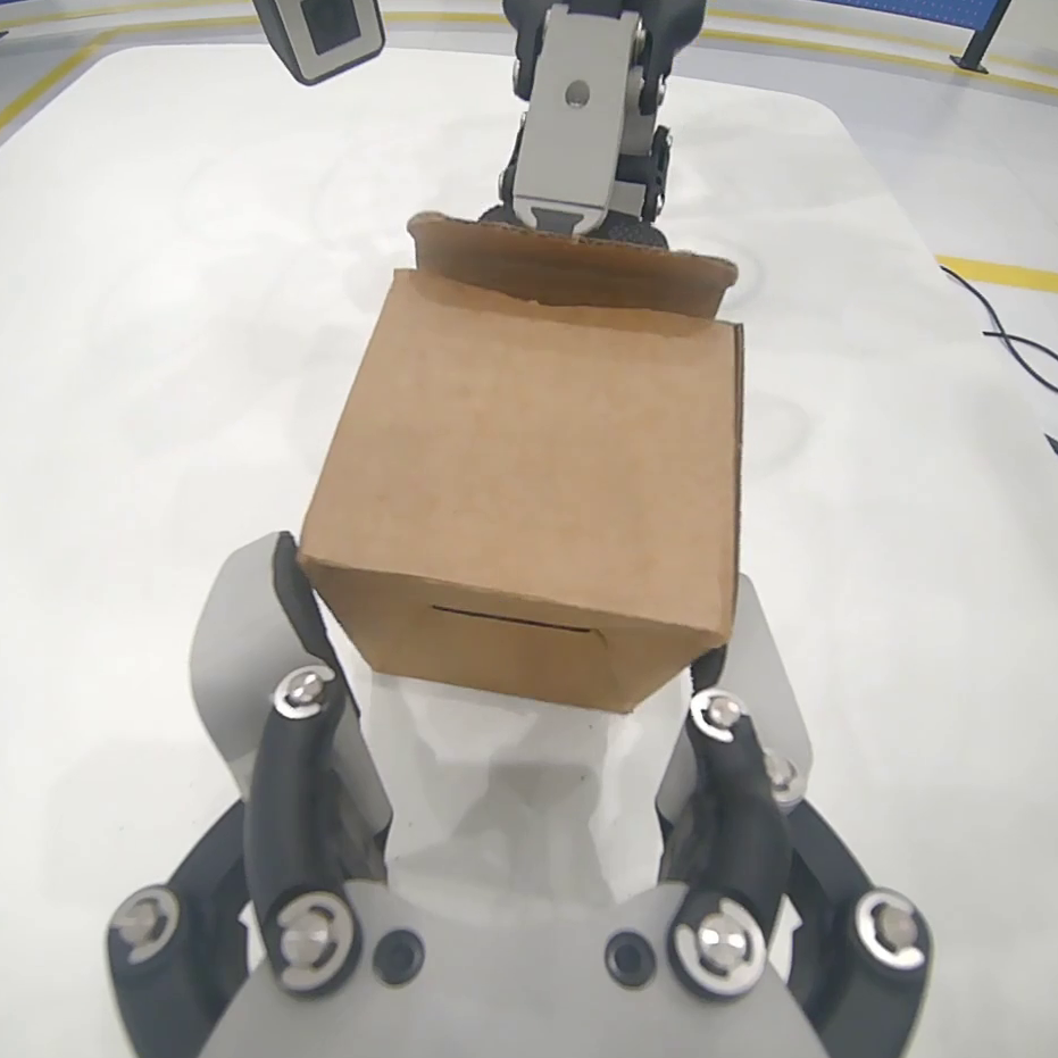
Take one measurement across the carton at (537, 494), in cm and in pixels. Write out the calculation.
Physical size ≈ 8.1 cm
Edges: (326, 459), (739, 529)
Size in the image = √((739 - 326)² + (529 - 459)²) = 419 px
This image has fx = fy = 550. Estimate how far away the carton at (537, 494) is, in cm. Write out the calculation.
Depth = focal length × physical size / size in the image = 550 × 8.1 / 419 = 10.6 cm
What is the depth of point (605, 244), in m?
0.109
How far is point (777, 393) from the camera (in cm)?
24.4
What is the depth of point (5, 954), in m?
0.121
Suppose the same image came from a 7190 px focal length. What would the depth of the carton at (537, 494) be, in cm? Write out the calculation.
Depth = focal length × physical size / size in the image = 7190 × 8.1 / 419 = 139.0 cm
